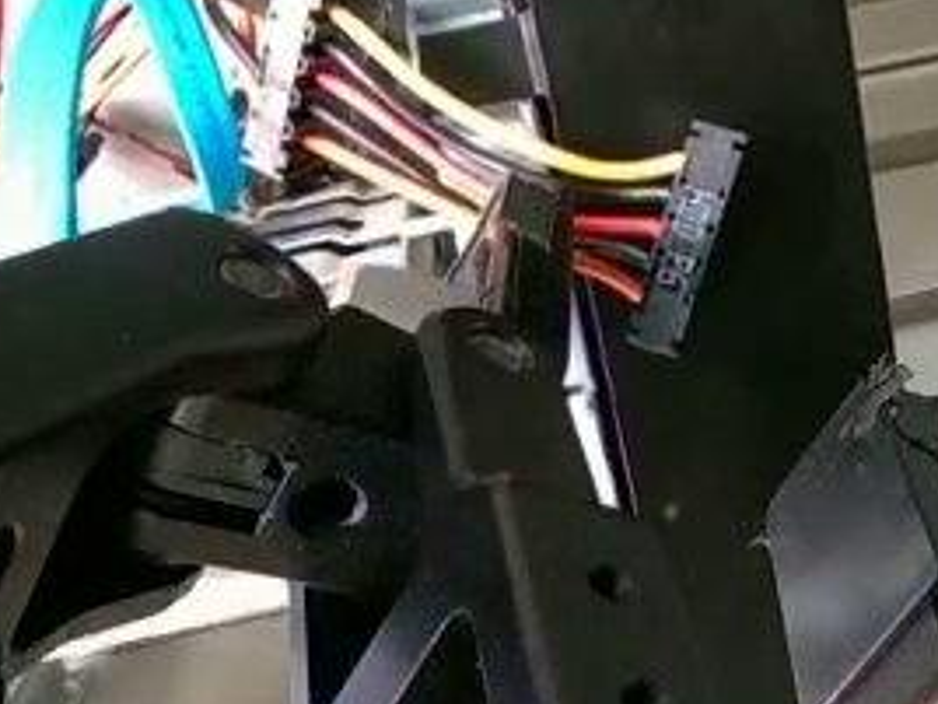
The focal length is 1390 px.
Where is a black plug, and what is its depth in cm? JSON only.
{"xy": [687, 225], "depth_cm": 15.2}
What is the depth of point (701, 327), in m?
0.168
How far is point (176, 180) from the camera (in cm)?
31.2
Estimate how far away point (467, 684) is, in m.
0.093
